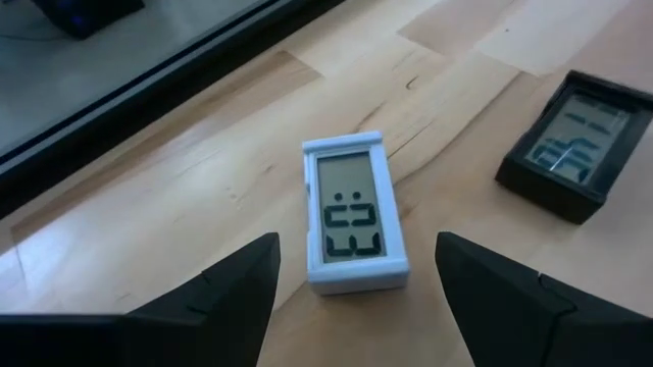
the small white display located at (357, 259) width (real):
3.3 centimetres
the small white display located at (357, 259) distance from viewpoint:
11.7 centimetres
